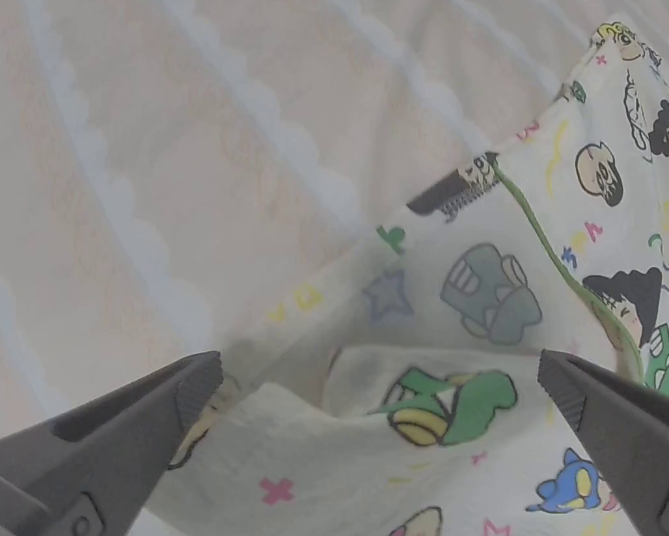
What's the depth of point 206,372 in this frame?
[A] 97mm
[B] 203mm
[C] 47mm
Answer: [A] 97mm
What's the depth to point 507,277?
[A] 142mm
[B] 269mm
Answer: [A] 142mm
Estimate how far from the lens point 416,1 is.
[A] 76mm
[B] 159mm
[C] 36mm
Answer: [B] 159mm
What depth would a depth sensor at the camera report for point 557,22?
[A] 82mm
[B] 341mm
[C] 167mm
Answer: [C] 167mm
